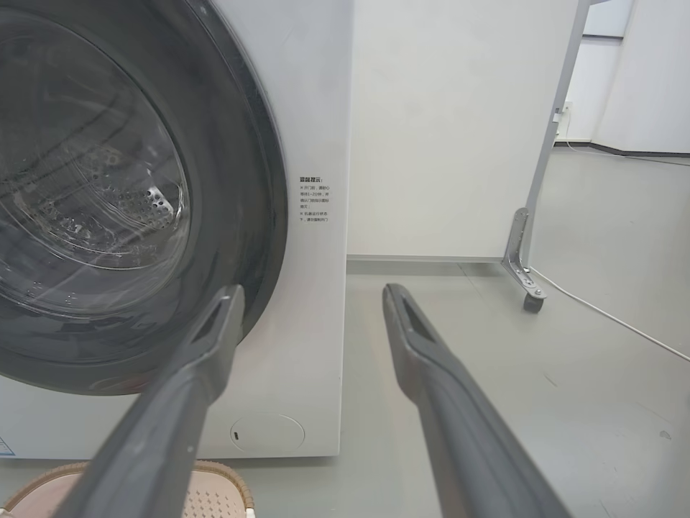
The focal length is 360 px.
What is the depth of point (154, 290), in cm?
40.0
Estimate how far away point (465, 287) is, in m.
1.08
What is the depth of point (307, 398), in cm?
50.3
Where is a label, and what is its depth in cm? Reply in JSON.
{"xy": [313, 189], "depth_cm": 35.2}
